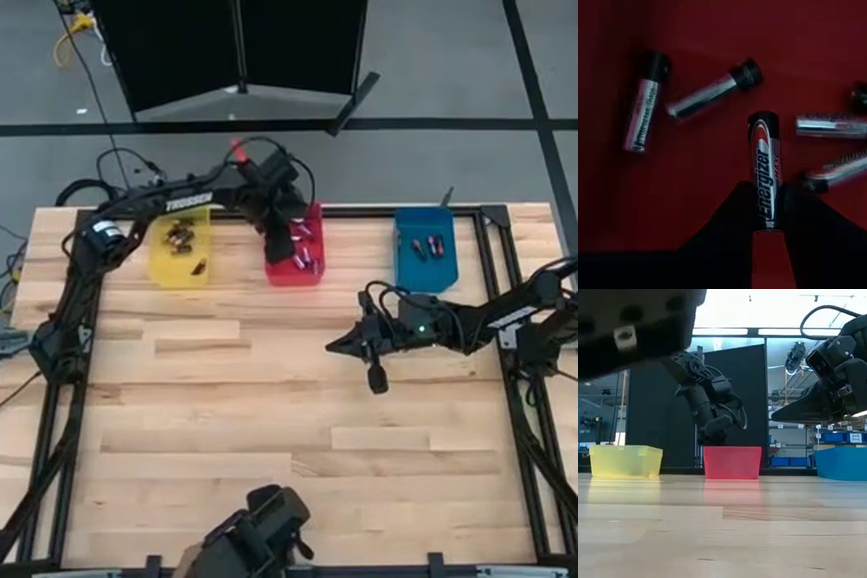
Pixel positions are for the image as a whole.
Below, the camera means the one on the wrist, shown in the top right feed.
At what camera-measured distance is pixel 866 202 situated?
13.5 centimetres

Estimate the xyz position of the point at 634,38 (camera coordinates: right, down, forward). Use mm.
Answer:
(-42, -51, 132)

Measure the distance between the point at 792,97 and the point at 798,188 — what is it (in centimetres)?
6.2

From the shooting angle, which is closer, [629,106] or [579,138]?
[579,138]

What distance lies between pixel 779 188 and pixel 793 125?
0.177 feet

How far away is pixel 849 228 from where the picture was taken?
0.064 metres

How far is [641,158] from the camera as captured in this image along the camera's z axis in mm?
137

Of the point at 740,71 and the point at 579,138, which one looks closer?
the point at 579,138

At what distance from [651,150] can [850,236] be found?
0.340 ft

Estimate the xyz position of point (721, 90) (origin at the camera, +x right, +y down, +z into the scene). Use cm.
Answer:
(0.0, -2.6, 13.1)

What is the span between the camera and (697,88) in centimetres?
14.0

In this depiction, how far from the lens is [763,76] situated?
141 mm

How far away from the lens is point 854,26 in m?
0.144

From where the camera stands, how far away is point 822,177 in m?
0.126

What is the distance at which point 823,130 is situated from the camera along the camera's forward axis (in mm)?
130

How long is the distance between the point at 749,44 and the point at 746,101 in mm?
31

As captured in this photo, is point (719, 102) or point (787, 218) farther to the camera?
point (719, 102)

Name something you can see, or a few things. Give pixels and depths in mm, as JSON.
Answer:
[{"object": "battery", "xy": [763, 169], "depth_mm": 95}]
